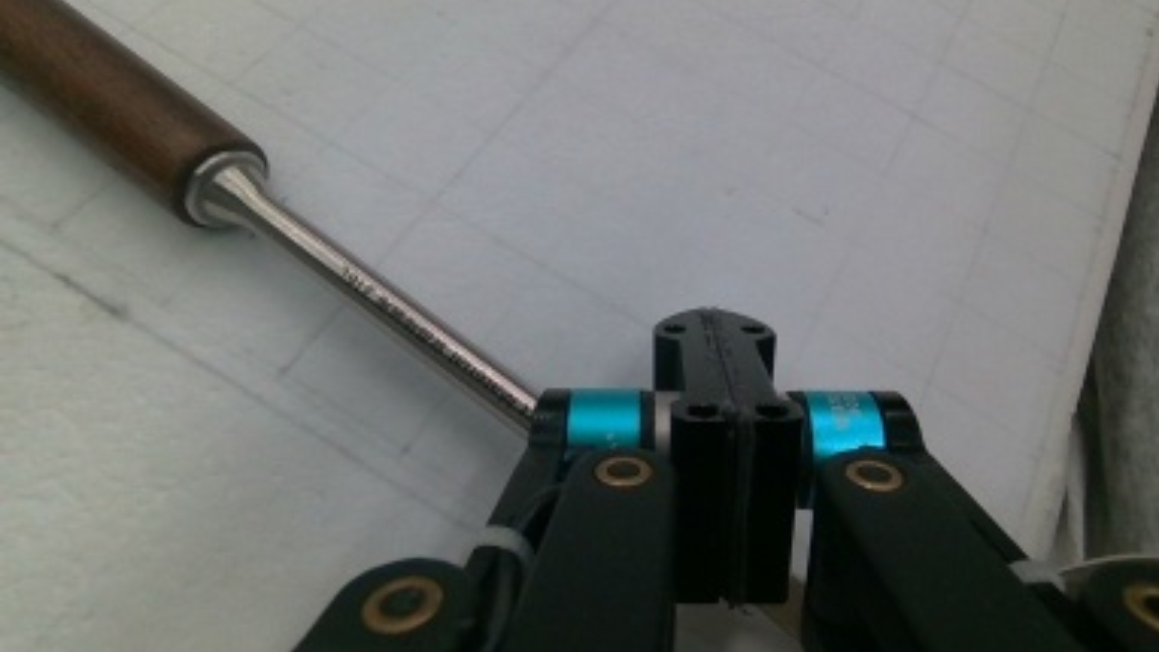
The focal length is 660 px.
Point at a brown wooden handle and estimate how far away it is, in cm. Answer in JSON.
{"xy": [68, 65], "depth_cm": 10.8}
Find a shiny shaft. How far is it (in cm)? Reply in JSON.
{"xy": [229, 201], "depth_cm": 10.7}
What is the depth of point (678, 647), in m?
0.10
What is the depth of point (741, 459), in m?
0.07
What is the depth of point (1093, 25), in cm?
17.2
